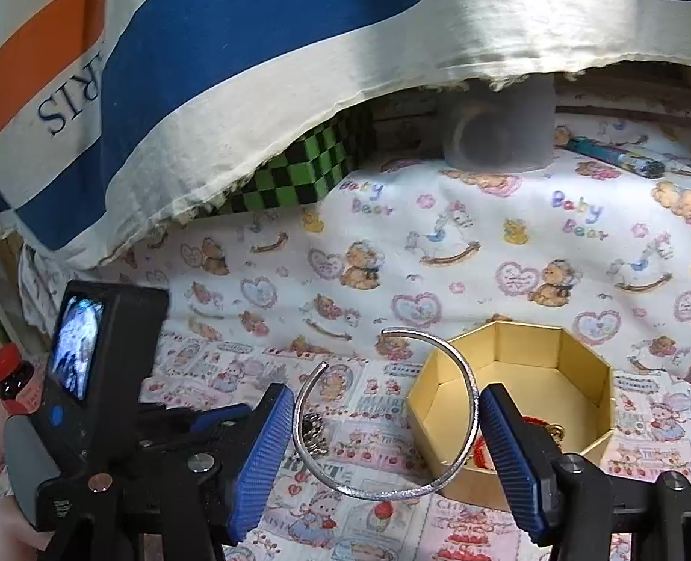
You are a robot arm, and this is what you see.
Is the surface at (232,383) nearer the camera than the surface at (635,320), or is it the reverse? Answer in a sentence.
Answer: Depth-wise, of the surface at (232,383) and the surface at (635,320), the nearer is the surface at (635,320).
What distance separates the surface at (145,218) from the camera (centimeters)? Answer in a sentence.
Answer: From where the picture was taken, the surface at (145,218) is about 20.7cm away.
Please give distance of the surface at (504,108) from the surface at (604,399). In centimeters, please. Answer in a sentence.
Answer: The distance from the surface at (504,108) to the surface at (604,399) is 18.5cm.
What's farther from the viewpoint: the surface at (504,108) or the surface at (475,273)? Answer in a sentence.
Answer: Comparing the surface at (475,273) and the surface at (504,108), the more distant object is the surface at (475,273).
